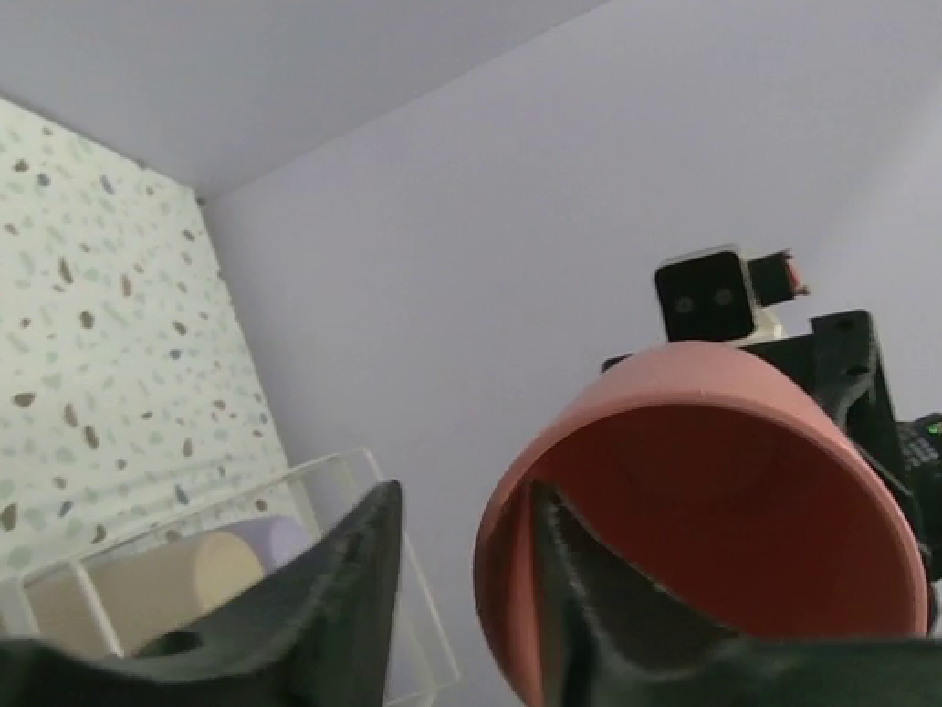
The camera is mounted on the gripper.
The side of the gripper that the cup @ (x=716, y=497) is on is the right.
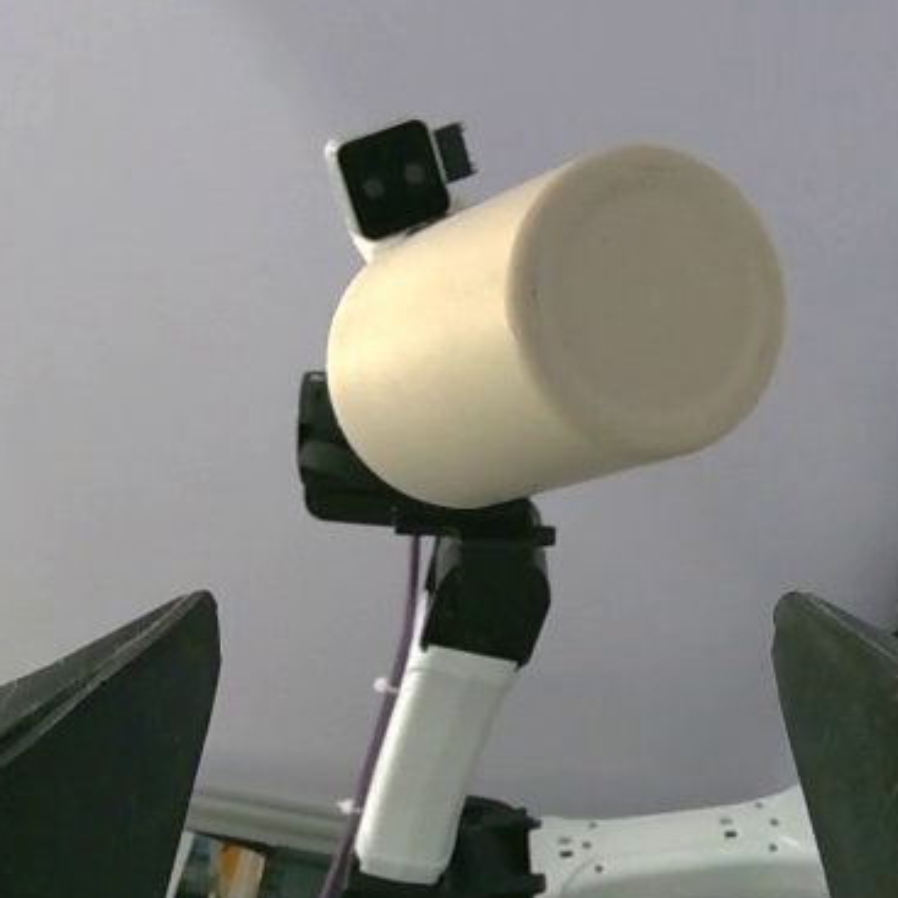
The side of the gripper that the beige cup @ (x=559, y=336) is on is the right.
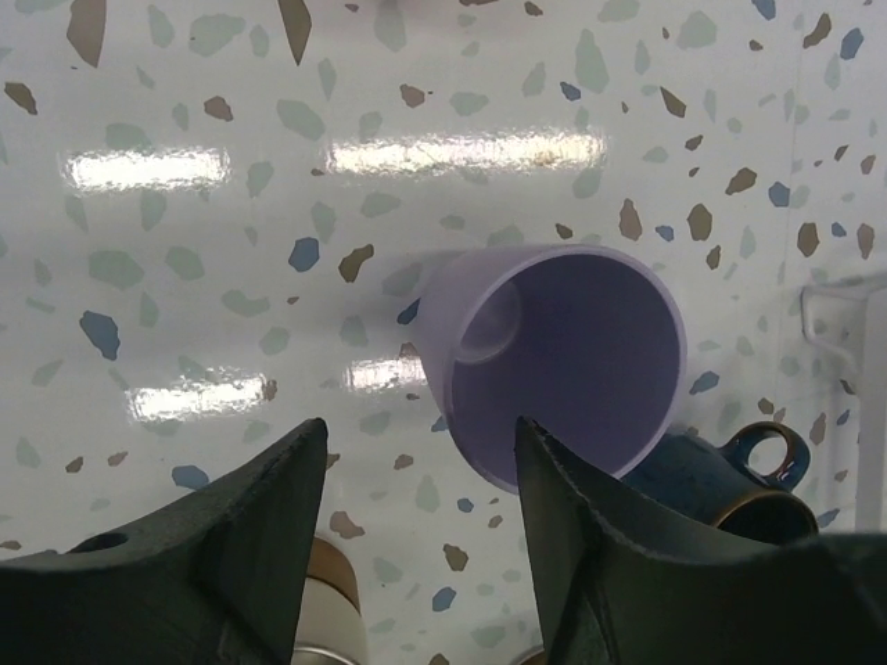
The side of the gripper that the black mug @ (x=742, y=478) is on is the right.
